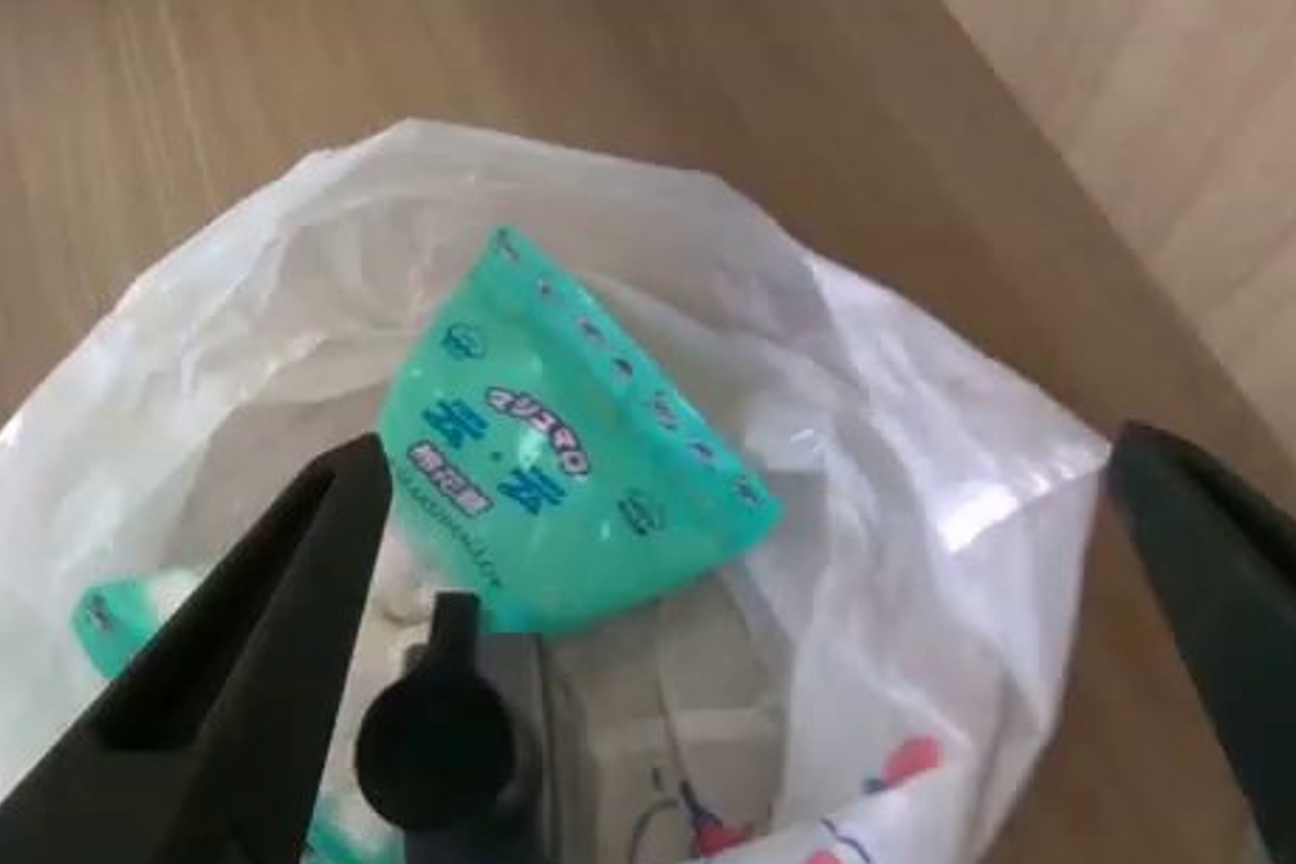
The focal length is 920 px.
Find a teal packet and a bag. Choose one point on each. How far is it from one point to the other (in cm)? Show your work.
Teal packet: at (580, 498), depth ≈ 29.6 cm
Bag: at (763, 664), depth ≈ 30.2 cm
Difference across the image ≈ 8.1 cm
Depth difference = 30.2 - 29.6 = 0.6 cm
Total distance = sqrt(difference across the image^2 + depth difference^2) = sqrt(8.1^2 + 0.6^2) = 8.1 cm
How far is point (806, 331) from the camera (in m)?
0.292
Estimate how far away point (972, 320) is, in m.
0.381
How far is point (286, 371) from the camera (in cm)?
30.6
